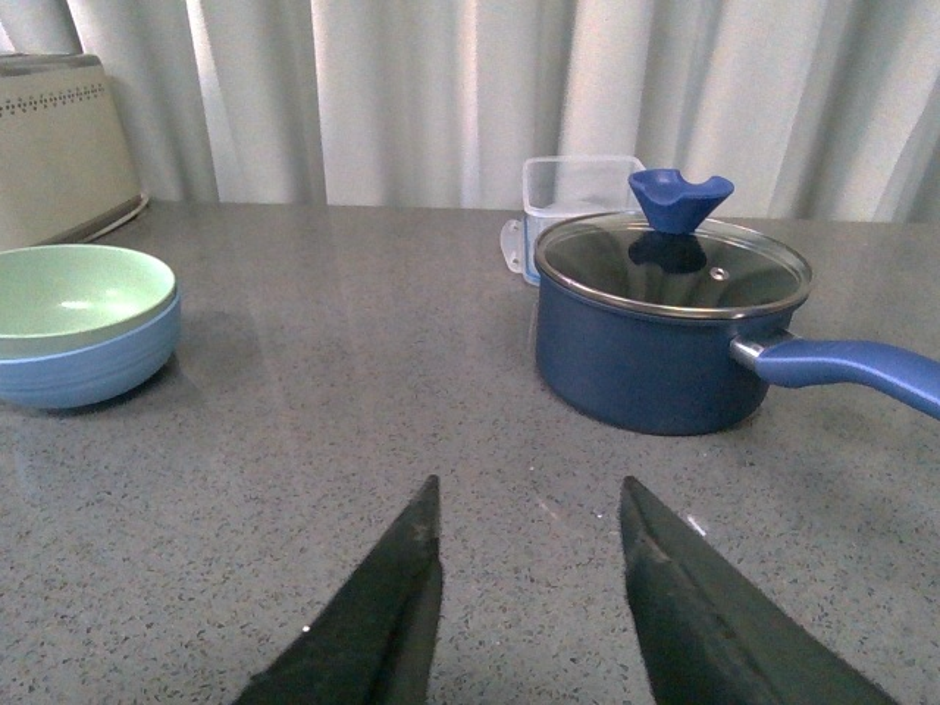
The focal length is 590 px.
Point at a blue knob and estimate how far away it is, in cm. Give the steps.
Pixel: (673, 204)
Edge pixels: (638, 201), (723, 201)
Apparent span = 723 - 638 = 85 px
Real span: about 4.9 cm
Depth = focal length * real span / apparent span = 590 * 4.9 / 85 = 34.0 cm
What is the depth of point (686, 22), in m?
0.657
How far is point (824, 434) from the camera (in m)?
0.366
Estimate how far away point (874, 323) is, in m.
0.497
